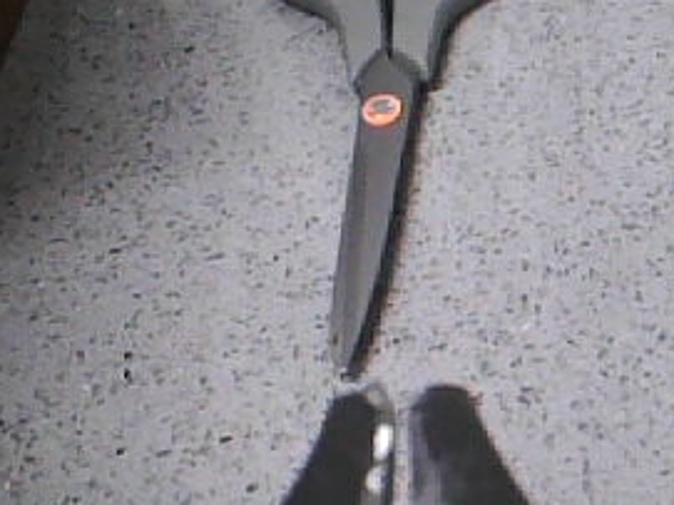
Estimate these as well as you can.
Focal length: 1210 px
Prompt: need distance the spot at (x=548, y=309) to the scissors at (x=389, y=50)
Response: about 0.102m

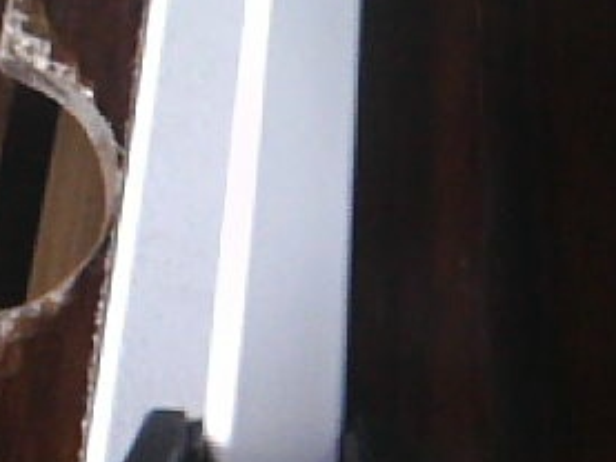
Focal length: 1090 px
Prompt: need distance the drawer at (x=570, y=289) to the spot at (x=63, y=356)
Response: about 0.183m

